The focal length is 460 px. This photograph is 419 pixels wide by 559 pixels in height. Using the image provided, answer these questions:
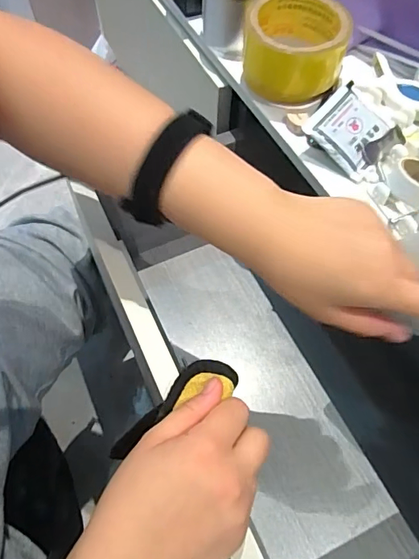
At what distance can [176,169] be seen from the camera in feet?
0.902

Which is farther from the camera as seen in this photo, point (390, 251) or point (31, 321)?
point (31, 321)

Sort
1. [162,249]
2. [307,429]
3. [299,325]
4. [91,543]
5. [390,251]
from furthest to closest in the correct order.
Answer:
1. [162,249]
2. [299,325]
3. [307,429]
4. [390,251]
5. [91,543]

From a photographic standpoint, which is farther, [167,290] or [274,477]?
[167,290]

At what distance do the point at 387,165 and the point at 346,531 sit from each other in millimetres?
341

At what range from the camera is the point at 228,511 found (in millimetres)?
241

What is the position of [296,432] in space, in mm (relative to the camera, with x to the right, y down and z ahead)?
(91, 160, 488)

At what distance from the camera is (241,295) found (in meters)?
0.567

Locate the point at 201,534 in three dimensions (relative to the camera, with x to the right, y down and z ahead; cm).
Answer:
(-0.4, 13.1, 23.8)

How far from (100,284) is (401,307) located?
0.437 metres

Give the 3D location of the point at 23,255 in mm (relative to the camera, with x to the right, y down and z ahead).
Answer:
(-220, -28, 530)

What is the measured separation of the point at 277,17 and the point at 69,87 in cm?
26.6

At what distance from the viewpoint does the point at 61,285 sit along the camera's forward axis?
0.546 metres

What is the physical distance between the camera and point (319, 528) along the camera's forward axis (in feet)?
1.456

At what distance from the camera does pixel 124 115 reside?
0.277 m

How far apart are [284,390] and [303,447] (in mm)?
61

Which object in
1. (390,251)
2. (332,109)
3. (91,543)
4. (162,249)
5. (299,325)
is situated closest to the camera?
(91,543)

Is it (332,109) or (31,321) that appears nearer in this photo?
(332,109)

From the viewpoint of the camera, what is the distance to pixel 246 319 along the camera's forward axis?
1.811 feet

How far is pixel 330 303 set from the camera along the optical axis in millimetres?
282

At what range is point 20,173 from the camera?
994mm

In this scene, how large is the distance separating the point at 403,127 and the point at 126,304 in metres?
0.300

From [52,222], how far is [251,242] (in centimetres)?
40.0
